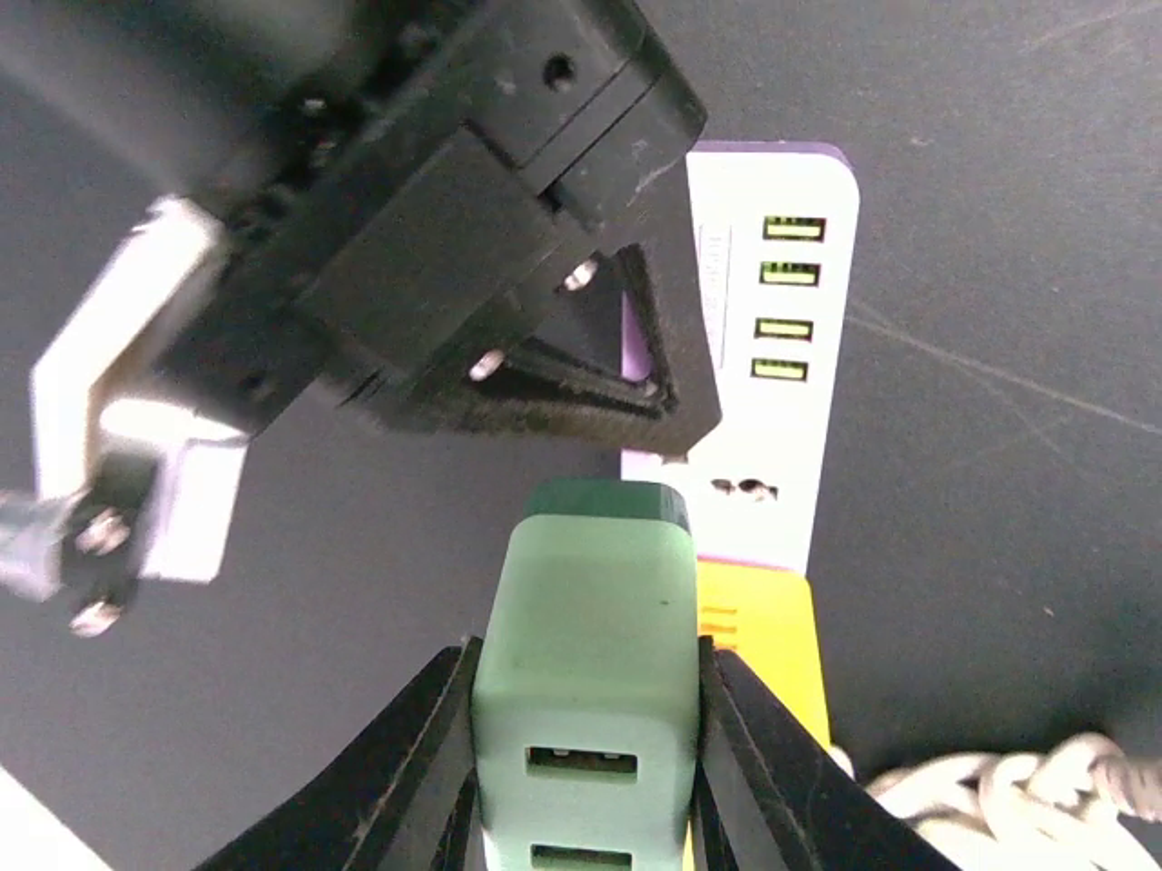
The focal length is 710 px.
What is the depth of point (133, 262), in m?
0.102
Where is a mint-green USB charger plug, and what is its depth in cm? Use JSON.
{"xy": [587, 675], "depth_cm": 8.0}
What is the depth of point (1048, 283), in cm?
16.6
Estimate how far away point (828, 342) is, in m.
0.155
